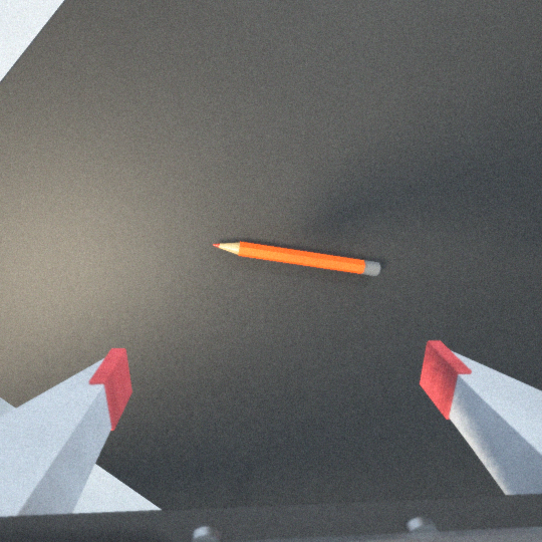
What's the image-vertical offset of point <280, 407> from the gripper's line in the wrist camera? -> Down by 9.7 centimeters.
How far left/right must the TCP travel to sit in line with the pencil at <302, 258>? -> Right by 2.2 centimeters.
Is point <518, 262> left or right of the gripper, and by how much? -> Right by 15.5 centimeters.
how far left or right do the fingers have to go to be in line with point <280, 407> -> Right by 1.2 centimeters.
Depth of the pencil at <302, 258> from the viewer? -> 19.5 centimeters.
